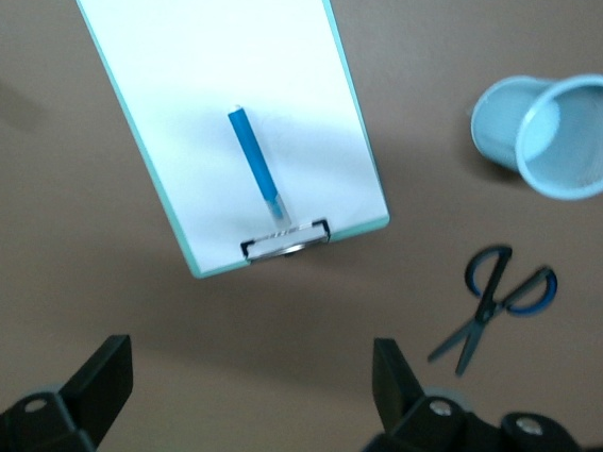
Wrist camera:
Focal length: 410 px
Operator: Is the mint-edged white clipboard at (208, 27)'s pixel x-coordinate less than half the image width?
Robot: yes
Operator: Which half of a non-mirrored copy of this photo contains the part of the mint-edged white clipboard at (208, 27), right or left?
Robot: left
